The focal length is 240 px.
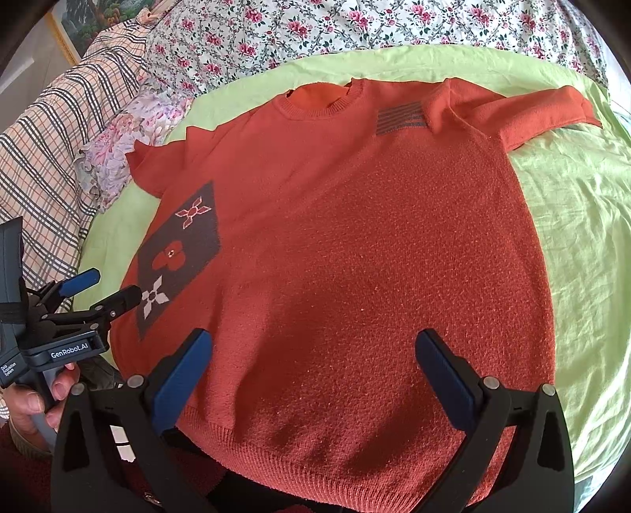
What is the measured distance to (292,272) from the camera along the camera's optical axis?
215 mm

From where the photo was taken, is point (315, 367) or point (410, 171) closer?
point (315, 367)

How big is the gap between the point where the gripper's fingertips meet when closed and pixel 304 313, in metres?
0.061

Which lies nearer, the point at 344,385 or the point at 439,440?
the point at 439,440

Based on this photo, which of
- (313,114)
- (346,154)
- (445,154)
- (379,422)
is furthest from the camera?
(313,114)

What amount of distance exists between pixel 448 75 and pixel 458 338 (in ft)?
1.429

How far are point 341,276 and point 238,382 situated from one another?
12.5 centimetres

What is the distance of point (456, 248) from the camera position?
15.3 cm

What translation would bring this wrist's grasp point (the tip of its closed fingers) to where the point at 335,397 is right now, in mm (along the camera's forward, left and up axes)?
(15, -14, -55)

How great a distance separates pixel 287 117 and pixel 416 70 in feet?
0.873

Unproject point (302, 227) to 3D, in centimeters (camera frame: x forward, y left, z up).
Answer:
(23.9, 1.1, 3.3)

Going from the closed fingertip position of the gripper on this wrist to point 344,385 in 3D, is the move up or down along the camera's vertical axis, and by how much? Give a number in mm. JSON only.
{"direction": "down", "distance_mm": 46}

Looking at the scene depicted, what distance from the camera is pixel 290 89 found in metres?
0.382

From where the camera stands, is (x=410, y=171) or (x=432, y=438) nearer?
(x=432, y=438)

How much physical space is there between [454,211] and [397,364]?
125 millimetres

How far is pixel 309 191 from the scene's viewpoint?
26.4 centimetres

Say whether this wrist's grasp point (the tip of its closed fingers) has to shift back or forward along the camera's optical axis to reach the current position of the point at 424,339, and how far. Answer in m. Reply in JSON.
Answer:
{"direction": "back", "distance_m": 0.033}

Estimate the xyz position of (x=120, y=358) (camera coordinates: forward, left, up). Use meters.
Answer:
(0.234, 0.262, -0.134)

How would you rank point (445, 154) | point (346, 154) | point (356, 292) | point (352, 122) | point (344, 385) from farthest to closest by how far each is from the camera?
point (352, 122) > point (346, 154) > point (445, 154) > point (356, 292) > point (344, 385)

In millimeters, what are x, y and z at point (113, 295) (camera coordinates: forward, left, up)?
(159, 175, -30)

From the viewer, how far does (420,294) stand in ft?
0.489

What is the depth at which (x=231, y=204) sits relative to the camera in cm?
29.7

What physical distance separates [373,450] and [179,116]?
2.875 feet

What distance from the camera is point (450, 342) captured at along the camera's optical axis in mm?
123

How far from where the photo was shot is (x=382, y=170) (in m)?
0.234

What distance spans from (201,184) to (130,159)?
0.437 metres

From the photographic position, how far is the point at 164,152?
512 mm
